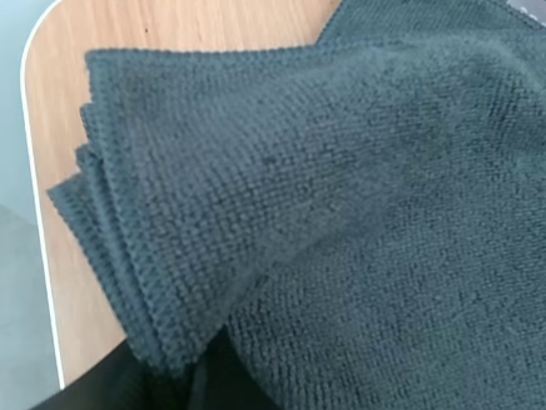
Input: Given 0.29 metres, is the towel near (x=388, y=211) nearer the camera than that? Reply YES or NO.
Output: YES.
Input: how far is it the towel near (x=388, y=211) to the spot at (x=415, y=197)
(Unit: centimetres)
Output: 1.2
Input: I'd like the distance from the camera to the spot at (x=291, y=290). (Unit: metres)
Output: 0.152
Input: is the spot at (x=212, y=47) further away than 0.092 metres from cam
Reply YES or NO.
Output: YES.
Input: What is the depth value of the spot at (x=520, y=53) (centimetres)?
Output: 19.5
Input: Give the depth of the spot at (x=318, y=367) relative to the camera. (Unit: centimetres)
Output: 14.8
